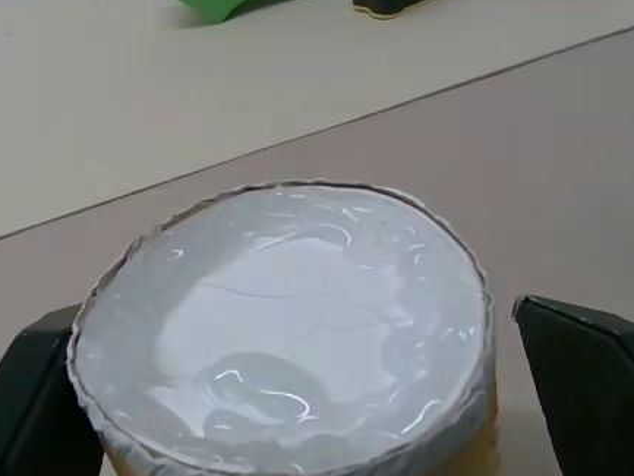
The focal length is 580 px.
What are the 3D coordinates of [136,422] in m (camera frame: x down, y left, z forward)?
(0.021, 0.020, 0.062)

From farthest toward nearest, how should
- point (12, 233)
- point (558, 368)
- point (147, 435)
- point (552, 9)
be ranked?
point (552, 9), point (12, 233), point (558, 368), point (147, 435)

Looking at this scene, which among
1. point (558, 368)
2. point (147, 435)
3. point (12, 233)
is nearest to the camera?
point (147, 435)

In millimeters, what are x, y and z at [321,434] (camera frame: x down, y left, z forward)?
(21, 0, 60)

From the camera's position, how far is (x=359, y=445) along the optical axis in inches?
2.31

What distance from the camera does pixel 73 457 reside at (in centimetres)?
7.1

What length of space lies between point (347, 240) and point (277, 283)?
0.039ft

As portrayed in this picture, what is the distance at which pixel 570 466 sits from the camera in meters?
0.084

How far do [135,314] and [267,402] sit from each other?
0.023 metres

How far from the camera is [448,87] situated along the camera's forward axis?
10.74 inches

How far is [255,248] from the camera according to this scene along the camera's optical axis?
83 millimetres

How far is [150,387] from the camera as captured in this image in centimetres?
6.6

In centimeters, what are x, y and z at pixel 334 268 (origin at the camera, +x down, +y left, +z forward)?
(0.4, -0.2, 7.9)

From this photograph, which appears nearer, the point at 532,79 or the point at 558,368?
the point at 558,368

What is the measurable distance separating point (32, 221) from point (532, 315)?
0.218 meters

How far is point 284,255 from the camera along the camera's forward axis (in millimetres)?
82

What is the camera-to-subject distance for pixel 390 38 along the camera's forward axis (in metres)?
0.323

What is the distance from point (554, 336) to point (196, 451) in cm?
5.7

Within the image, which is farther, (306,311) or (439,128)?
(439,128)

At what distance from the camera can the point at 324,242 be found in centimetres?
8.3

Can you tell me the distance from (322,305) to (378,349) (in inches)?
0.40
